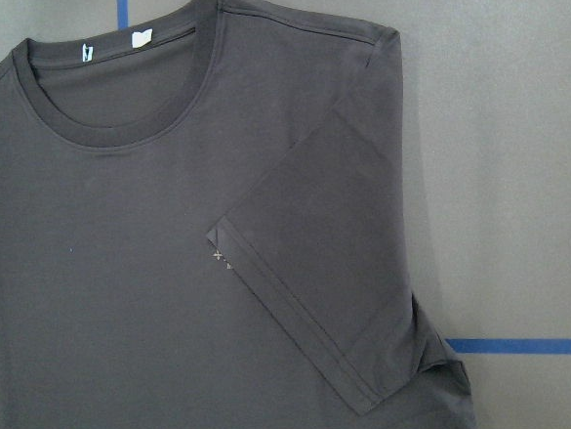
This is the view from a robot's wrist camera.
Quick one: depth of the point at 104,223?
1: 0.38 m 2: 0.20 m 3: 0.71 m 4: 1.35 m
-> 1: 0.38 m
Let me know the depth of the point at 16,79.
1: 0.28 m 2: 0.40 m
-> 2: 0.40 m
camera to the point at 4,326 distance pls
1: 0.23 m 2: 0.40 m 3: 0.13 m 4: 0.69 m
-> 2: 0.40 m
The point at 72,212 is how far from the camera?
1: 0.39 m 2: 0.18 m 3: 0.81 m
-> 1: 0.39 m
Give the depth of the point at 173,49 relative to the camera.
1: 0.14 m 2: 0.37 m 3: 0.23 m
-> 2: 0.37 m
